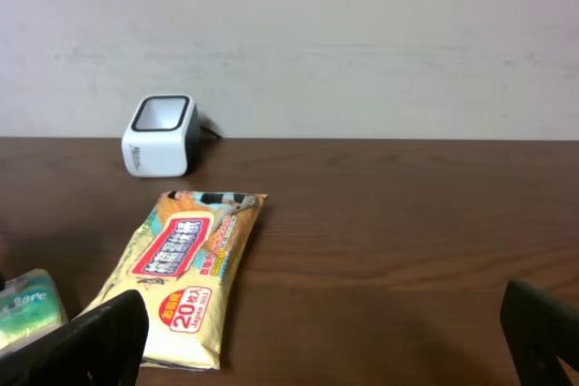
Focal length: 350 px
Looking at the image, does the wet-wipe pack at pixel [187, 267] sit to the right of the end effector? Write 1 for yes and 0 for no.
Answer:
0
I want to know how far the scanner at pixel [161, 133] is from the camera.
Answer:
18.5 inches
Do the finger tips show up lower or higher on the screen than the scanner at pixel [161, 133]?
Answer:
lower
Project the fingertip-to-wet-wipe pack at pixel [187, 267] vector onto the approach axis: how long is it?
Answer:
6.3 inches
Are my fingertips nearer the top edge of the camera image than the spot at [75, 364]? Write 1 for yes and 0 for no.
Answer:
1
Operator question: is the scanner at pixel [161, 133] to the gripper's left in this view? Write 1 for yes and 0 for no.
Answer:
1
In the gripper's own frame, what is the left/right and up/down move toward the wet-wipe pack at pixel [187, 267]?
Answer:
left: 4.2 inches and down: 4.1 inches
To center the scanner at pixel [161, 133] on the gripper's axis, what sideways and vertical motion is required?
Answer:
left: 8.4 inches and down: 2.1 inches
